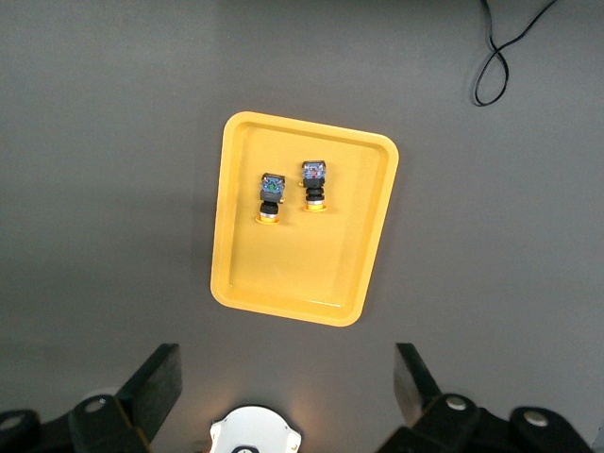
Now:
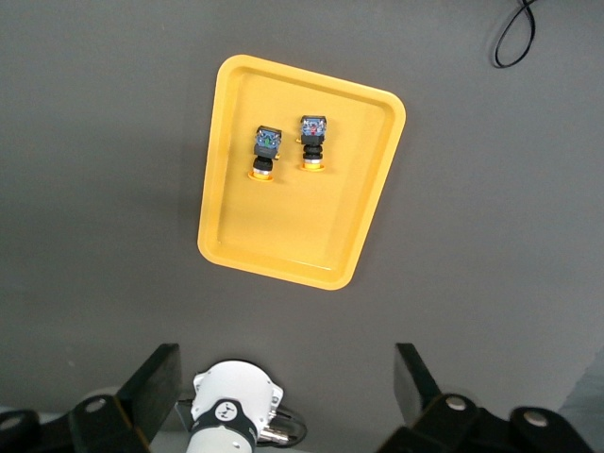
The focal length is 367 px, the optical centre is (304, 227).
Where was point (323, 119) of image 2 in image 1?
[322, 163]
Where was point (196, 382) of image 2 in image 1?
[213, 431]
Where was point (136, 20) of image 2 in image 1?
[150, 89]
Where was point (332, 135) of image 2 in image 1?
[332, 177]
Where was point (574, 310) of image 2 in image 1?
[590, 333]
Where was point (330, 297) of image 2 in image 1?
[342, 334]
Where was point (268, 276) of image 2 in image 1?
[280, 316]
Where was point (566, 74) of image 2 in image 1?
[543, 107]
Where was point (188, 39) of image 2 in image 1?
[196, 101]
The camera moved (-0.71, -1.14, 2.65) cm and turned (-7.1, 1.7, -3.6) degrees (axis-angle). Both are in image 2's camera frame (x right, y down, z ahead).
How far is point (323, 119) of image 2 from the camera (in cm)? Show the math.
Same point in image 1: (322, 163)
Lens distortion: small
With the camera's turn undone = (322, 163) rotated by (7.1, -1.7, 3.6) degrees = (317, 116)
Shift in x = 317 − 323 = -6 px, too small to triangulate
Estimated depth ≈ 51.5 cm
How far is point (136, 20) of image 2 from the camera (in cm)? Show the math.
Same point in image 1: (150, 89)
Lens distortion: small
With the camera's turn undone = (150, 89) rotated by (7.1, -1.7, 3.6) degrees = (139, 21)
Shift in x = 139 − 136 = 3 px, too small to triangulate
Estimated depth ≈ 50.0 cm
